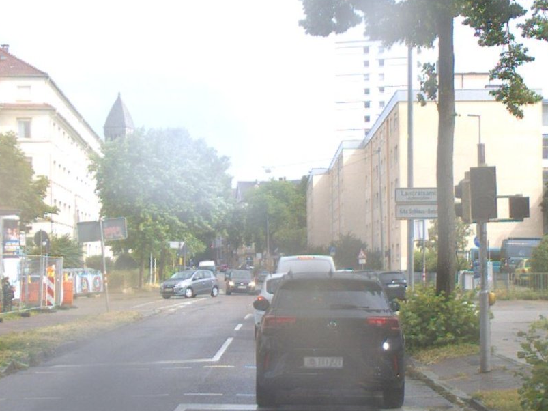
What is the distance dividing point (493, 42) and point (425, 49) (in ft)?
8.81

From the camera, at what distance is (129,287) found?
243ft

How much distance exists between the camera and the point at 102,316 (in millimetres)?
36011

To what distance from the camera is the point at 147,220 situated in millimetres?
74696

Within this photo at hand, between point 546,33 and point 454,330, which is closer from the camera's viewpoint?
point 454,330

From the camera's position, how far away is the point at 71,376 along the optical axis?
1745 cm

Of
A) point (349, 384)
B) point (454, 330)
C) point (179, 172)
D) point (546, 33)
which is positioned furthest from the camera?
point (179, 172)

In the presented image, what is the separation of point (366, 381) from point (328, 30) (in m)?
11.4

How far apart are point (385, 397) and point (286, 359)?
3.92ft

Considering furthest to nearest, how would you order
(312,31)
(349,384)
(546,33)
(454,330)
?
(312,31) → (546,33) → (454,330) → (349,384)

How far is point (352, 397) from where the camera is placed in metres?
12.2

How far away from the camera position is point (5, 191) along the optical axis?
166 feet

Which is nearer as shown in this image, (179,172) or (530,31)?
(530,31)

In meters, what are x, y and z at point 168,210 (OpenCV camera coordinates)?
(-7.16, 0.34, 75.41)

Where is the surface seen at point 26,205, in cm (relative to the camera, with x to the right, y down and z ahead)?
(-1162, 5, 5232)

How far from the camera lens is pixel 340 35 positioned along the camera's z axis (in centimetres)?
2346

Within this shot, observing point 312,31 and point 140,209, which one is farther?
point 140,209

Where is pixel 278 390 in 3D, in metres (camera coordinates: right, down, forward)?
(0.05, 1.98, 12.35)

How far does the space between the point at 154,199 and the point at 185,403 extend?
66396mm

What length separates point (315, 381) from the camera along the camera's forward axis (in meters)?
12.2

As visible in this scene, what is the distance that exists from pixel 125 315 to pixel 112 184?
129 ft

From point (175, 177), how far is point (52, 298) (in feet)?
111

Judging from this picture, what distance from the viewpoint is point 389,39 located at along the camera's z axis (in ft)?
67.0
